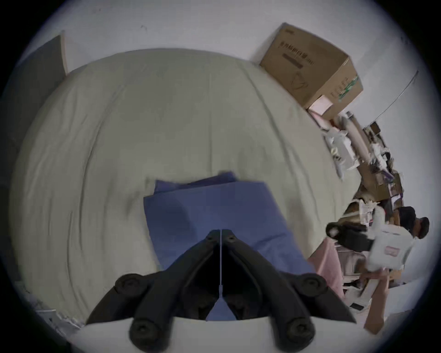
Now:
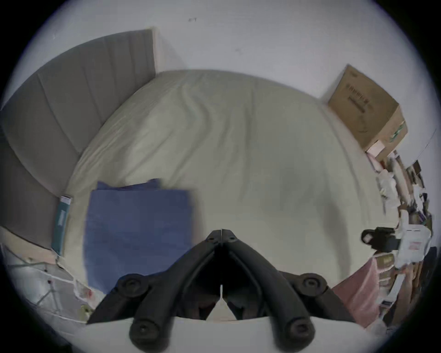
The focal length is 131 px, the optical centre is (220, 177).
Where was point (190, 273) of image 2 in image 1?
on the gripper
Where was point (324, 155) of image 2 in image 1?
[218, 113]
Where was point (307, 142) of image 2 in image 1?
[190, 102]
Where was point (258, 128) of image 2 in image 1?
[118, 106]
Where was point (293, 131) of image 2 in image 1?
[171, 93]
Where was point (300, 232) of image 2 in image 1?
[144, 237]
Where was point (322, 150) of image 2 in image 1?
[218, 107]
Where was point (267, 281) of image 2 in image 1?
on the gripper
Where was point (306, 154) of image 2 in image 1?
[179, 118]
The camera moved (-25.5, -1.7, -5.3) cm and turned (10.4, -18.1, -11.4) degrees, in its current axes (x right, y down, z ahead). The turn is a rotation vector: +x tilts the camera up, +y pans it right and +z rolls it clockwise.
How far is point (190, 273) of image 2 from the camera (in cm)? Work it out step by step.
Same point in image 1: it moves with the camera, so can't triangulate
Depth by eye ~ 5.5 cm
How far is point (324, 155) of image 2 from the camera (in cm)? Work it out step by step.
Same point in image 1: (218, 113)
Lens distortion: too large to triangulate
Depth by eye ~ 37.6 cm
